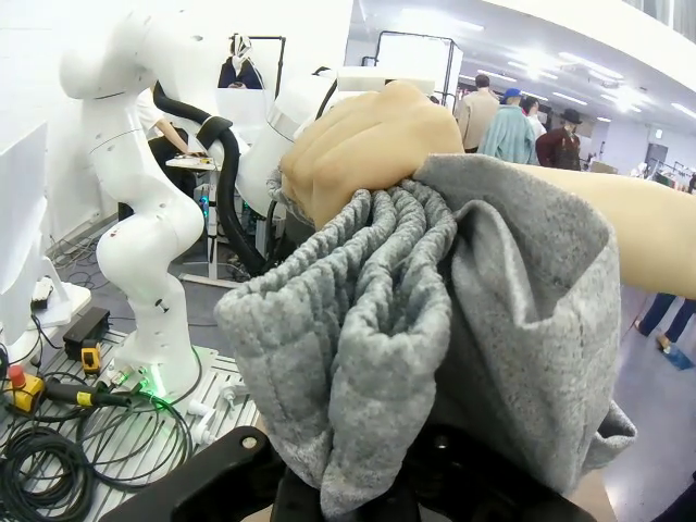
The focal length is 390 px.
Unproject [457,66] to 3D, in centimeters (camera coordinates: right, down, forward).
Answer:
(134.3, -253.6, 430.0)

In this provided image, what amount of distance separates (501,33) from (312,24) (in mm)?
2547

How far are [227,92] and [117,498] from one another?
2.136 m

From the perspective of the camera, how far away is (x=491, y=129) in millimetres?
3442

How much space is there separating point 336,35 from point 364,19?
5.765 ft

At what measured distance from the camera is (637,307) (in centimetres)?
321.0

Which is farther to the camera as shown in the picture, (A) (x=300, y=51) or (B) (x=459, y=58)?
(B) (x=459, y=58)

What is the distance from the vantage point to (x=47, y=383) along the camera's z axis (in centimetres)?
64.5

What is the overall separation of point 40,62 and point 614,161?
25.040 ft

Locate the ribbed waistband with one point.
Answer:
[381, 283]

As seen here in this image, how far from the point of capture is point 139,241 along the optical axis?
583 mm

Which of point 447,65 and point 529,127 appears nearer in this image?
point 529,127

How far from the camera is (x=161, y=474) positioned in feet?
1.924

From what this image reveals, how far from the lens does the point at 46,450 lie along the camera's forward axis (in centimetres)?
52.7

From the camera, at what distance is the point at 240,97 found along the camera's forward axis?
2.082 m

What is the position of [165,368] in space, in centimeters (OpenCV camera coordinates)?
(-37.1, 19.4, 72.7)

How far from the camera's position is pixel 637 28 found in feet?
9.182

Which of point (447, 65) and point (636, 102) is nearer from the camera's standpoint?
point (447, 65)
